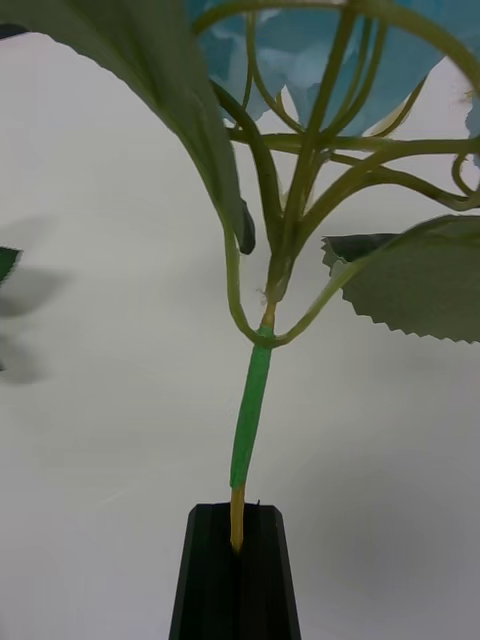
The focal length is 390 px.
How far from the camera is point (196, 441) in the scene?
252mm

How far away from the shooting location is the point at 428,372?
0.842 ft

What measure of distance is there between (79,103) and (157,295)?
0.432 feet

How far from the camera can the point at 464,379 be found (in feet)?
0.84

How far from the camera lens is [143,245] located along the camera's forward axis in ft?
0.82

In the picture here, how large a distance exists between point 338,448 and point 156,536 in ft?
0.43

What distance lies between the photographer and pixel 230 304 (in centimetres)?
25.1

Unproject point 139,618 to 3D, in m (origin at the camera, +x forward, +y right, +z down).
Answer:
(0.252, -0.064, 0.194)

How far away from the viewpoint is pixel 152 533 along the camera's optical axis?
0.25 m

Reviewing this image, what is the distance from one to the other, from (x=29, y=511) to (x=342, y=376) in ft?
0.72

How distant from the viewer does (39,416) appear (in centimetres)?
24.9

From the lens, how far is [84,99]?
24.6 centimetres

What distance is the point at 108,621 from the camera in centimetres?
25.1

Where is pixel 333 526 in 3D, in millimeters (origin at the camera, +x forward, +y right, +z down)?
(255, 63, 136)

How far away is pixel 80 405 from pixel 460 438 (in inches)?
9.81

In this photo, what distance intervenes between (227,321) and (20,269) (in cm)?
13.5

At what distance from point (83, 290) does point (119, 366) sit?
0.05 metres

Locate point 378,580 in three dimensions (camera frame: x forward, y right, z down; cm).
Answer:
(25.7, 9.3, 17.3)
